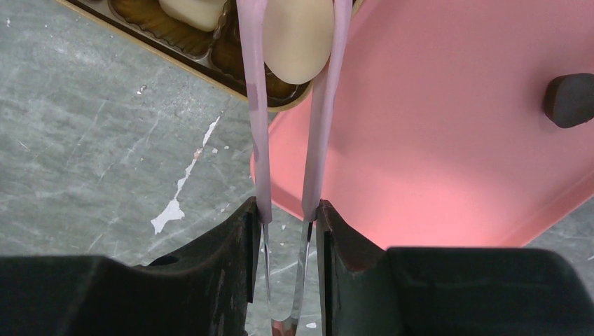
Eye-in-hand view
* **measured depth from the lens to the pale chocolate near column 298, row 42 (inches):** 4
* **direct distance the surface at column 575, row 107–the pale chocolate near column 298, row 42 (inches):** 7
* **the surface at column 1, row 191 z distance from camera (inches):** 9
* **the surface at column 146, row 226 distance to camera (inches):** 9
